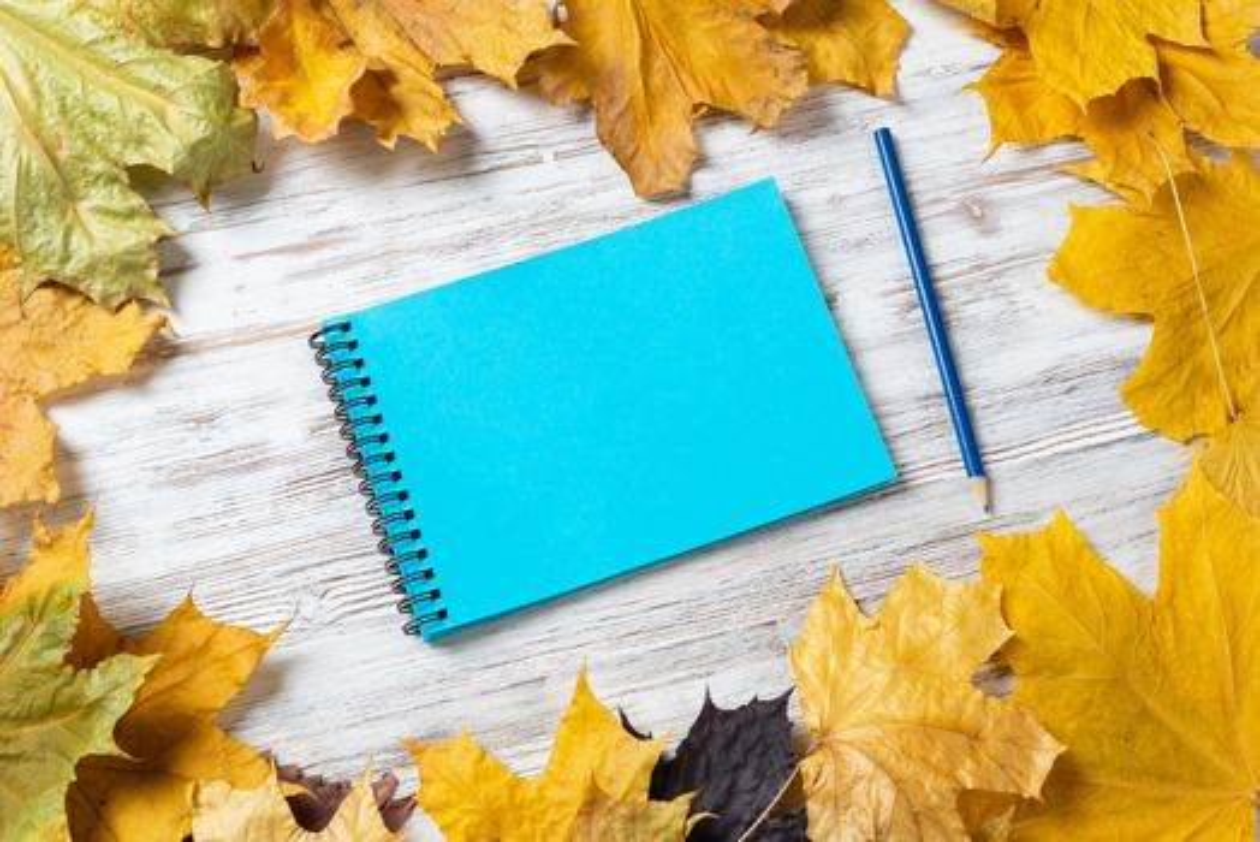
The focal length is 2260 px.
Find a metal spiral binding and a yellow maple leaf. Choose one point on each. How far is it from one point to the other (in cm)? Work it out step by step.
Metal spiral binding: pixel (378, 475), depth: about 95.9 cm
Yellow maple leaf: pixel (1085, 123), depth: about 99.9 cm
Difference in the image plane: about 34.5 cm
Depth difference = 99.9 - 95.9 = 4.0 cm
Straight-line distance = sqrt(difference in the image plane^2 + depth difference^2) = sqrt(34.5^2 + 4.0^2) = 34.7 cm
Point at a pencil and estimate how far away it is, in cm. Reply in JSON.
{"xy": [934, 316], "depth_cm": 99.2}
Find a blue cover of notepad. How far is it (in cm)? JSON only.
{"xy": [597, 407], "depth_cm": 97.2}
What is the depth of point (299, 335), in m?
0.973
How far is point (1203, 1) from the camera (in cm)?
98.4
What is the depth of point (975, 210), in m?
1.009
